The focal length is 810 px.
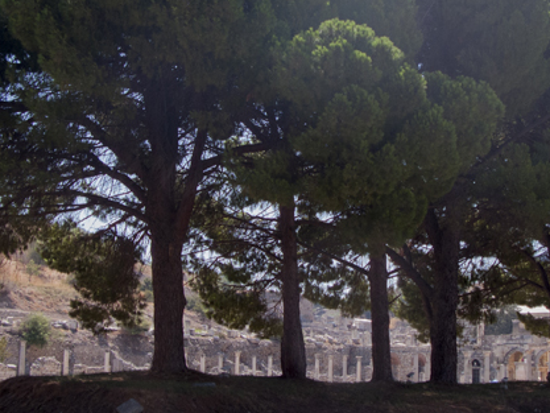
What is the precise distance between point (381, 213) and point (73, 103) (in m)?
5.02

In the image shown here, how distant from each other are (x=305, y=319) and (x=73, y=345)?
4111cm

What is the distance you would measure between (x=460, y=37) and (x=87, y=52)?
681cm

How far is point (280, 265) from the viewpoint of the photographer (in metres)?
18.6

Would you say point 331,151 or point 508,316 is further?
point 508,316

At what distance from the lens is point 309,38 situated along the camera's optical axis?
457 inches

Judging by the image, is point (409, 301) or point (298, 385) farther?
point (409, 301)

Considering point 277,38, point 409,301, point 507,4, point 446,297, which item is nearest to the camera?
point 277,38

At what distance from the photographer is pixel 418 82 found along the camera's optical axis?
1206cm

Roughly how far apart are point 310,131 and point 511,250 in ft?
32.7

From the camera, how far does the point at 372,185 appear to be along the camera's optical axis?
468 inches

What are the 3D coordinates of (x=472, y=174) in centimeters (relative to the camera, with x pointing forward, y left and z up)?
(1548, -384, 61)

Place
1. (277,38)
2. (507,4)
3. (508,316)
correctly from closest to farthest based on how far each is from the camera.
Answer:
(277,38) → (507,4) → (508,316)

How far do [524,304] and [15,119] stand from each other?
57.0 feet

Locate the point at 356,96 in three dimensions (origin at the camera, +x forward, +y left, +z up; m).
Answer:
(11.35, -1.16, 1.55)

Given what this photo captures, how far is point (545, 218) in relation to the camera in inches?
577

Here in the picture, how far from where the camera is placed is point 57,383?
1408 cm

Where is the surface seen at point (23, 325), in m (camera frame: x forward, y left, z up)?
(39.94, 12.00, -5.64)

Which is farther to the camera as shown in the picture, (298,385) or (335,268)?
(335,268)

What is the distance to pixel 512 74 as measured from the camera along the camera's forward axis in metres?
14.3

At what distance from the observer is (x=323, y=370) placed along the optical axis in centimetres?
4457

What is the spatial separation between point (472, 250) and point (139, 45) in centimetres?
1067

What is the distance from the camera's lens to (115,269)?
697 inches
